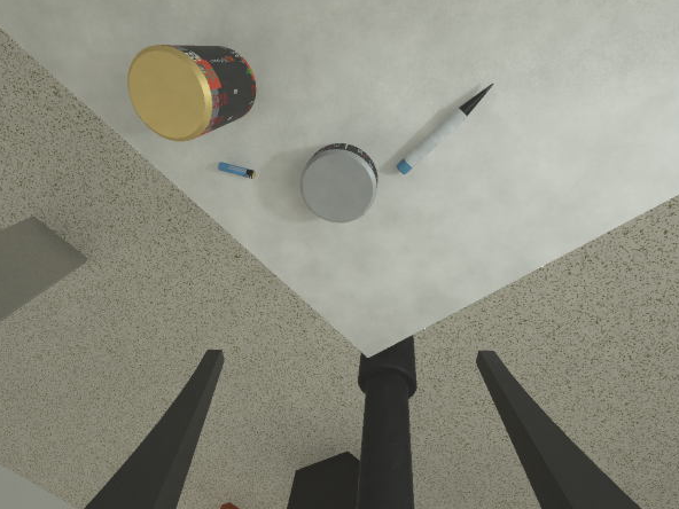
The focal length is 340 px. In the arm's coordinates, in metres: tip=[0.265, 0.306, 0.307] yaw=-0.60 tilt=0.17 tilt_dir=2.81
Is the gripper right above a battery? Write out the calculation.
Battery: at (236, 170)
Spot straight below the gripper: (377, 162)
Error right in the picture ≈ -0.165 m
Error up in the picture ≈ -0.014 m
Picture right, in the arm's axes = (cos(yaw), sin(yaw)) = (cos(-0.60), sin(-0.60)) = (0.825, -0.565)
Picture up, in the arm's axes = (-sin(yaw), cos(yaw)) = (0.565, 0.825)
Move = error right · picture right + error up · picture up = -0.165 · (0.825, -0.565) + (-0.014) · (0.565, 0.825) = (-0.144, 0.082) m
Target = tip + move = (0.265, 0.306) + (-0.144, 0.082) = (0.121, 0.388) m
Distance to move = √((-0.144)² + 0.082²) = 0.166 m
Lined up (within 0.02 m)? 0.166 ≥ 0.02, so no
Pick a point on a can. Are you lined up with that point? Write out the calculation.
Can: at (340, 182)
Spot straight below the gripper: (377, 162)
Error right in the picture ≈ -0.037 m
Error up in the picture ≈ -0.013 m
Picture right, in the arm's axes = (cos(yaw), sin(yaw)) = (cos(-0.60), sin(-0.60)) = (0.825, -0.565)
Picture up, in the arm's axes = (-sin(yaw), cos(yaw)) = (0.565, 0.825)
Move = error right · picture right + error up · picture up = -0.037 · (0.825, -0.565) + (-0.013) · (0.565, 0.825) = (-0.038, 0.010) m
Target = tip + move = (0.265, 0.306) + (-0.038, 0.010) = (0.227, 0.316) m
Distance to move = √((-0.038)² + 0.010²) = 0.039 m
Lined up (within 0.02 m)? 0.039 ≥ 0.02, so no
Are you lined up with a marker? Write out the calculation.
Marker: at (439, 133)
Spot straight below the gripper: (377, 162)
Error right in the picture ≈ 0.061 m
Error up in the picture ≈ 0.037 m
Picture right, in the arm's axes = (cos(yaw), sin(yaw)) = (cos(-0.60), sin(-0.60)) = (0.825, -0.565)
Picture up, in the arm's axes = (-sin(yaw), cos(yaw)) = (0.565, 0.825)
Move = error right · picture right + error up · picture up = 0.061 · (0.825, -0.565) + 0.037 · (0.565, 0.825) = (0.071, -0.004) m
Target = tip + move = (0.265, 0.306) + (0.071, -0.004) = (0.336, 0.302) m
Distance to move = √(0.071² + (-0.004)²) = 0.071 m
Lined up (within 0.02 m)? 0.071 ≥ 0.02, so no
